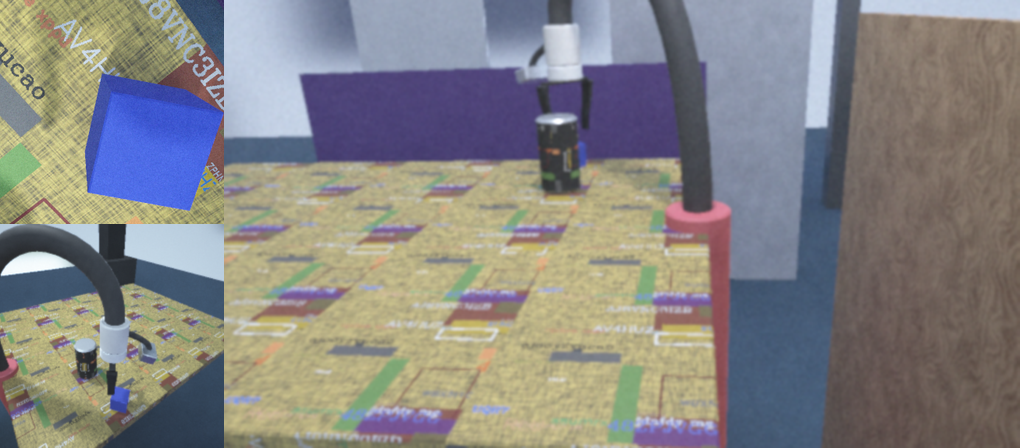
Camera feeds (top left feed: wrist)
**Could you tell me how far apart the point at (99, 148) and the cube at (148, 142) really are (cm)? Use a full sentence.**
The direct distance between the point at (99, 148) and the cube at (148, 142) works out to 2 cm.

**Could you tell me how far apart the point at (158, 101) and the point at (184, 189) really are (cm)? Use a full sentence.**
The direct distance between the point at (158, 101) and the point at (184, 189) works out to 4 cm.

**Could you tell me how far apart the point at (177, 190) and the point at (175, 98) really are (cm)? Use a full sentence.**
The direct distance between the point at (177, 190) and the point at (175, 98) works out to 4 cm.

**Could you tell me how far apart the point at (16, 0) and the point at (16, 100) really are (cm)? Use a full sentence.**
The direct distance between the point at (16, 0) and the point at (16, 100) works out to 5 cm.

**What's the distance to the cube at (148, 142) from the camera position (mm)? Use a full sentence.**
Along the camera's viewing axis, the cube at (148, 142) is 125 mm out.

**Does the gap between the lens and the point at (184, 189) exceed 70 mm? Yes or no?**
Yes

